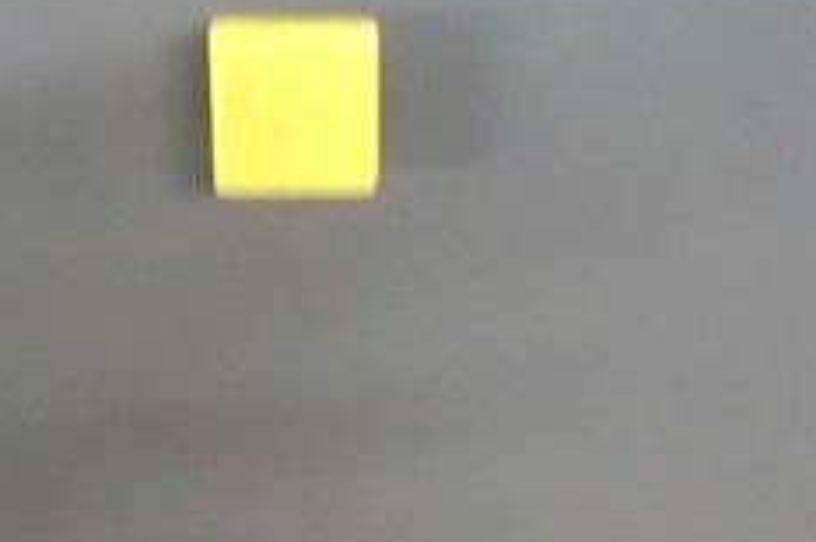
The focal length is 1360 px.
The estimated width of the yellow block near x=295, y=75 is five centimetres.
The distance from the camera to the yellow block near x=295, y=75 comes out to forty centimetres.
